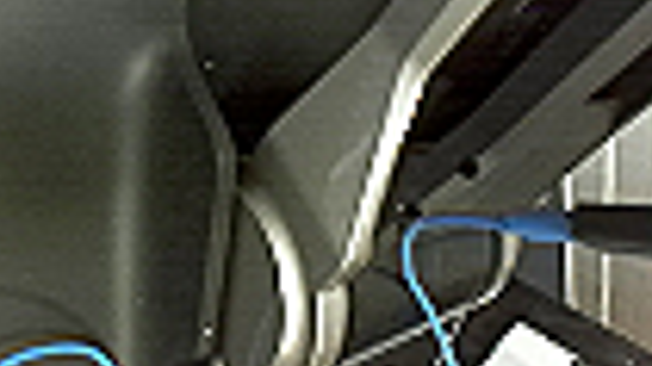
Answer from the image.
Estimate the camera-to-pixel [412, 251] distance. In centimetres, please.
Approx. 28.1 cm
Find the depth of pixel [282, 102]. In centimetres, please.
Approx. 35.8 cm
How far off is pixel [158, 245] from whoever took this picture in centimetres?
Approx. 27.6 cm
